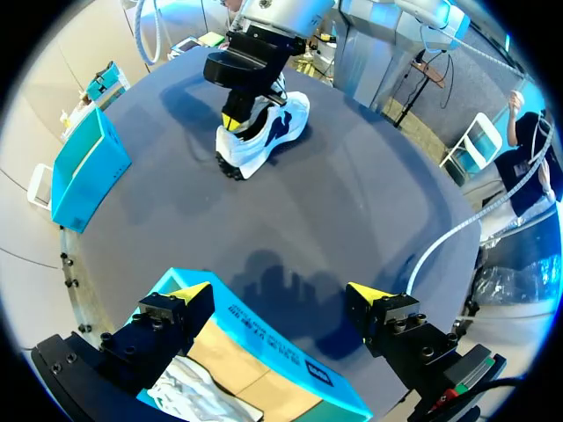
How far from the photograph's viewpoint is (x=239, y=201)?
14.69 inches

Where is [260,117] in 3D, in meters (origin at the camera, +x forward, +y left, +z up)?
(0.325, 0.037, 0.190)

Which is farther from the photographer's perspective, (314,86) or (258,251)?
(314,86)

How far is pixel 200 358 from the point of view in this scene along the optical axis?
26.3 cm

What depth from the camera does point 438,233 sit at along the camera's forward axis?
0.359 meters

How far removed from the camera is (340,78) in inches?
28.57

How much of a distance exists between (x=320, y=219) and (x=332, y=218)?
26 millimetres

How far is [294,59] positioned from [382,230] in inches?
103.40

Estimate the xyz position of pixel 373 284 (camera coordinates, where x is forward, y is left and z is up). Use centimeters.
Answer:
(32.5, -18.9, -14.0)

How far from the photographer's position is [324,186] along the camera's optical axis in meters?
0.388

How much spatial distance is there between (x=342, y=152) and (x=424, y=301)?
0.420 meters

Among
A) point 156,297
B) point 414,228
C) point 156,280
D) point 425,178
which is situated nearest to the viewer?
point 156,297

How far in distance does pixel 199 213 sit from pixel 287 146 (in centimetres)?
25.1

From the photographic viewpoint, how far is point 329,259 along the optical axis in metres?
0.340

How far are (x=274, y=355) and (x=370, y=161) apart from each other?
1.488 feet

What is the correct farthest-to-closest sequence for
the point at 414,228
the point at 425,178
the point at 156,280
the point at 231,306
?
the point at 425,178
the point at 414,228
the point at 156,280
the point at 231,306

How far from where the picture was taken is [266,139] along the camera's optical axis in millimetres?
346

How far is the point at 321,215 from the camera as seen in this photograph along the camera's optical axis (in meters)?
0.367

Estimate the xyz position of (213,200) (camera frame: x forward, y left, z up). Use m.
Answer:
(0.373, 0.140, 0.032)

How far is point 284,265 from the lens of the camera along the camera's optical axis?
335mm

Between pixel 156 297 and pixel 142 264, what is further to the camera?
pixel 142 264

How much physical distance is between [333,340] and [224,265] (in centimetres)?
25.9

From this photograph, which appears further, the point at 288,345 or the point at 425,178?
the point at 425,178
